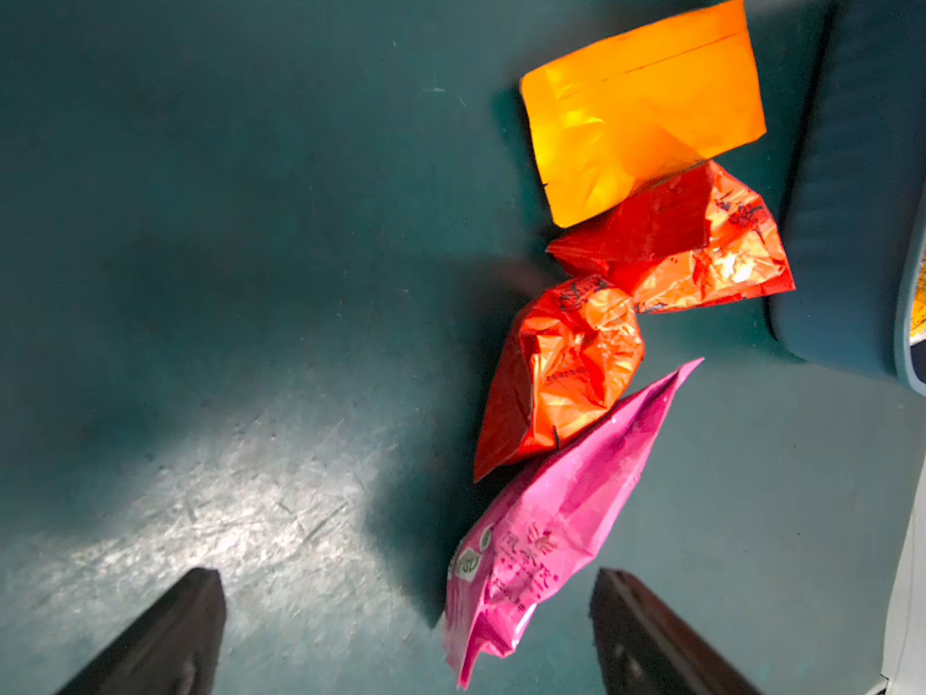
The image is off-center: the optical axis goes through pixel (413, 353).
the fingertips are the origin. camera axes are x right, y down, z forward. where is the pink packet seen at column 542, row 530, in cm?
(4.4, 0.7, 5.6)
